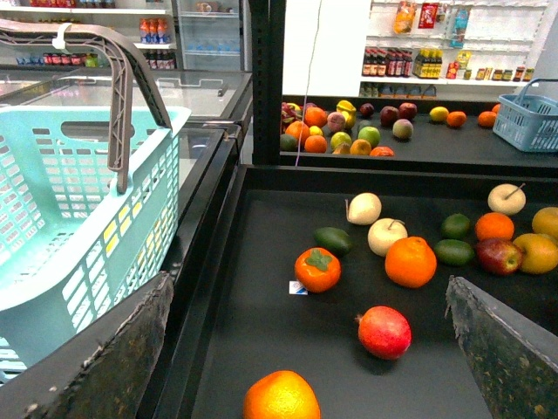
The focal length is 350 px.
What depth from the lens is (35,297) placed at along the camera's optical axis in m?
0.18

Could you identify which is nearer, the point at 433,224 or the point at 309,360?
the point at 309,360

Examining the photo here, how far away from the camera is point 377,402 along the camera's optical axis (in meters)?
0.50

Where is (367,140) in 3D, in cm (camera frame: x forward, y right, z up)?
(121.9, 31.3, 25.2)

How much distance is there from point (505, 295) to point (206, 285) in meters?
0.58

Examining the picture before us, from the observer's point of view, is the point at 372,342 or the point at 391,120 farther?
the point at 391,120

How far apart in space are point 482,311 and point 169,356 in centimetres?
43.4

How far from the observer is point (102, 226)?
0.24 metres

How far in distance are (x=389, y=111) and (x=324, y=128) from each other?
0.31 m

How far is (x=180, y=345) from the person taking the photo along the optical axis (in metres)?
0.47

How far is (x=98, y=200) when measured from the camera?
0.55 m

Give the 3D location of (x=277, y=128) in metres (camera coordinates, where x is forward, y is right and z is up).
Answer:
(0.987, -0.001, 0.238)

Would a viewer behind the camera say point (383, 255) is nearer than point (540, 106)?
Yes

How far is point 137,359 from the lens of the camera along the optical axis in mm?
82

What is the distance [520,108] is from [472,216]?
0.70 m

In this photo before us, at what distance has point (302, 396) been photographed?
42.9 centimetres

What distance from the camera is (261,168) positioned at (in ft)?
3.25

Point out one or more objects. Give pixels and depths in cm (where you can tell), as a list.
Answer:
- deck (261, 296): 66.8 cm
- red pomegranate-like fruit (384, 331): 52.6 cm
- teal basket (78, 218)
- orange (281, 398): 42.2 cm
